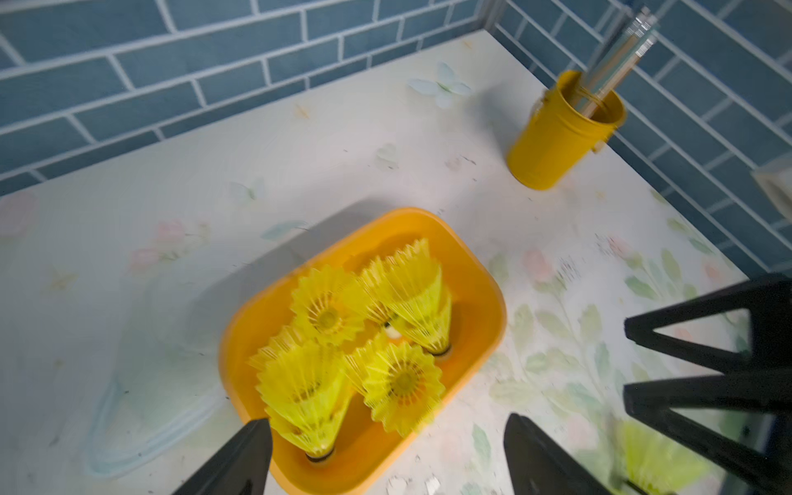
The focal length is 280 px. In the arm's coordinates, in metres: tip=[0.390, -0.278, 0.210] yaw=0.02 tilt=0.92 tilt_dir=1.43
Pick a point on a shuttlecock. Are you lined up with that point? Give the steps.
Shuttlecock: pixel (402, 385)
Spot straight below the gripper: (346, 409)
Error right in the image ≈ 0.043 m
Error up in the image ≈ 0.018 m
Image right, in the arm's axes = (cos(yaw), sin(yaw)) = (cos(0.02), sin(0.02)) = (1.000, 0.020)
Image up, in the arm's axes = (-sin(yaw), cos(yaw)) = (-0.020, 1.000)
Move = error right × image right + error up × image up = 0.043 × (1.000, 0.020) + 0.018 × (-0.020, 1.000) = (0.043, 0.019) m
Target = tip + move = (0.390, -0.278) + (0.043, 0.019) = (0.433, -0.259) m
Length of the move = √(0.043² + 0.019²) = 0.047 m
Lined up (within 0.02 m)? 0.047 ≥ 0.02, so no
